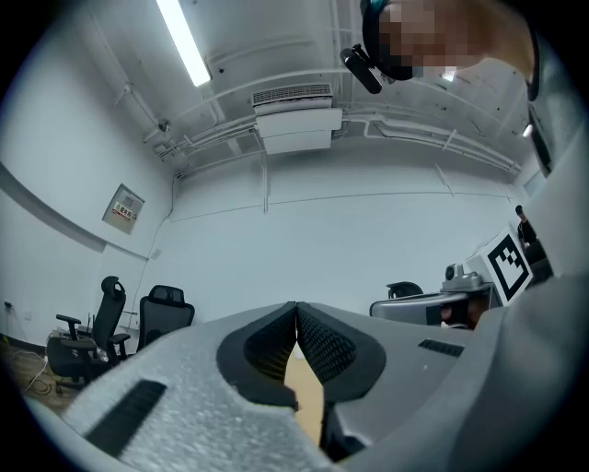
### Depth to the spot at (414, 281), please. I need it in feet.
3.4

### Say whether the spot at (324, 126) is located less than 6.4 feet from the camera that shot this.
Yes.

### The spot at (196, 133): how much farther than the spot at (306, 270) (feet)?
1.3

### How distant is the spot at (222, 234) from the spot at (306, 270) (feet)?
3.5

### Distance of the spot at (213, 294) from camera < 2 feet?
No.

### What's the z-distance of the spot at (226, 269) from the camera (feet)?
4.4

